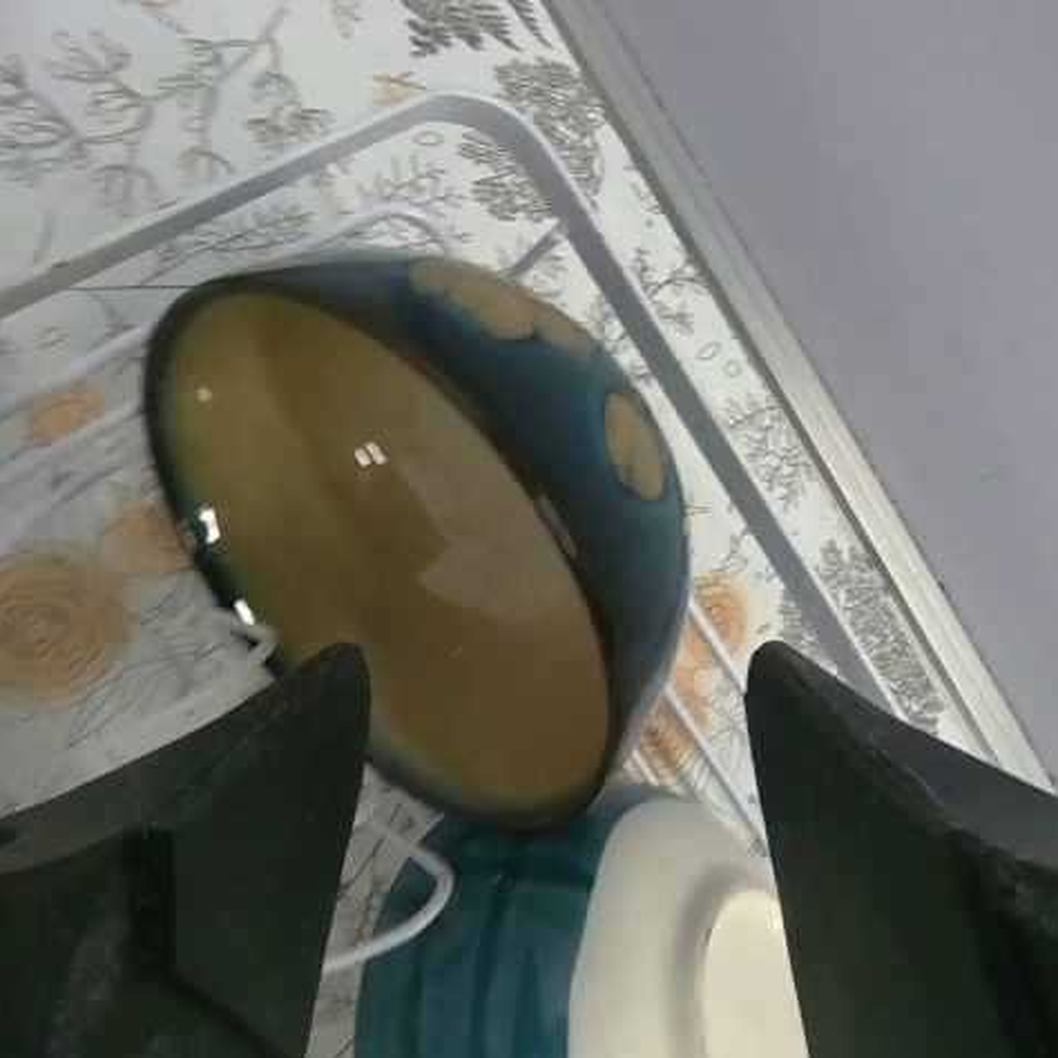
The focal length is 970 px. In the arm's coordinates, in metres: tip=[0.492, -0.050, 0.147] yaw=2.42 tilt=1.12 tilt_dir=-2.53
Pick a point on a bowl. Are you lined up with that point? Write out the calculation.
Bowl: pixel (416, 469)
Going straight down, the gripper lands at: (396, 690)
Offset right in the image ~ -0.003 m
Offset up in the image ~ 0.047 m
Image right, in the arm's axes = (cos(yaw), sin(yaw)) = (cos(2.42), sin(2.42)) = (-0.751, 0.661)
Image up, in the arm's axes = (-sin(yaw), cos(yaw)) = (-0.661, -0.751)
Move = offset right * image right + offset up * image up = -0.003 * (-0.751, 0.661) + 0.047 * (-0.661, -0.751) = (-0.029, -0.037) m
Goal = tip + move = (0.492, -0.050) + (-0.029, -0.037) = (0.463, -0.087) m
Length of the move = sqrt((-0.029)**2 + (-0.037)**2) = 0.047 m
Lined up (within 0.02 m)? 0.047 >= 0.02, so no
